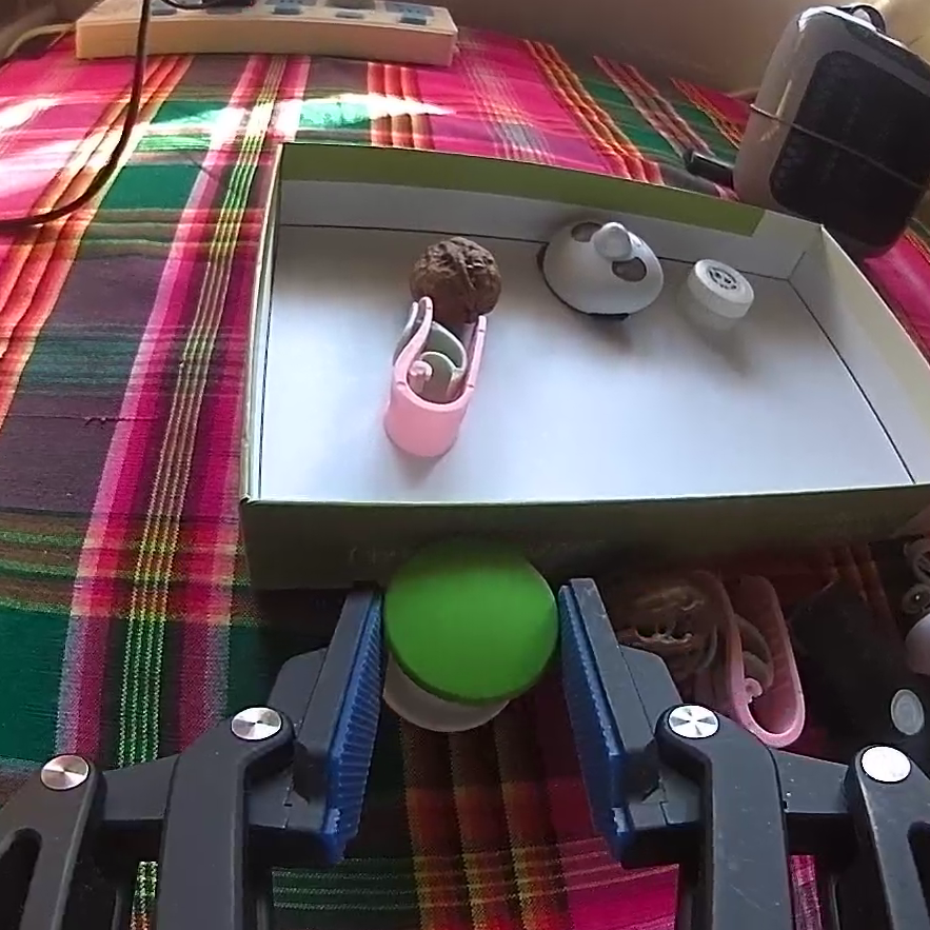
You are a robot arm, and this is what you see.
A grasp on the walnut requires a jaw opening of about 1.1 in.
Depth-wise, of the pink clip near (x=426, y=428) and the walnut, the nearer is the pink clip.
In camera coordinates, the shallow white box near (x=654, y=437) has a depth of 7.7 in.
